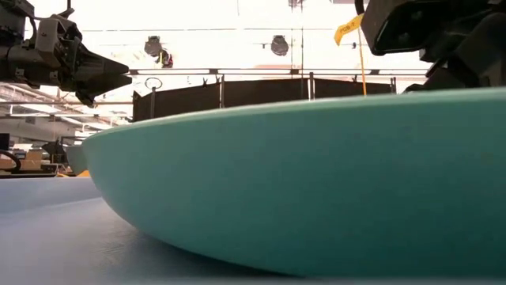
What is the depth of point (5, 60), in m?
0.368
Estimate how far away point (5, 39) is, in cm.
39.3
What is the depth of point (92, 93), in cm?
44.4
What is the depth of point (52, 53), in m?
0.326
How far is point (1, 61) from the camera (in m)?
0.367
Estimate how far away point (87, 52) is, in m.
0.390
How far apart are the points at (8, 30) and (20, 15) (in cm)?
3.1
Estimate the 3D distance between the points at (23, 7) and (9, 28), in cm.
4.6
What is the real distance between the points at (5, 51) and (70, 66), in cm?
10.0
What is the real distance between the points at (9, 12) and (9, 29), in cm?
2.5
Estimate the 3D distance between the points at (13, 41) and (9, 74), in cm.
6.1
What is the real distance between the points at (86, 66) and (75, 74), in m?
0.024
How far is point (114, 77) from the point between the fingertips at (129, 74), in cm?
3.4
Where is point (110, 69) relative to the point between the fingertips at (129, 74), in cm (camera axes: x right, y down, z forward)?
-1.3, 0.1, -3.5
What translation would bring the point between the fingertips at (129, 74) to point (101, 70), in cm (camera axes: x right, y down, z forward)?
-2.2, 0.5, -4.3
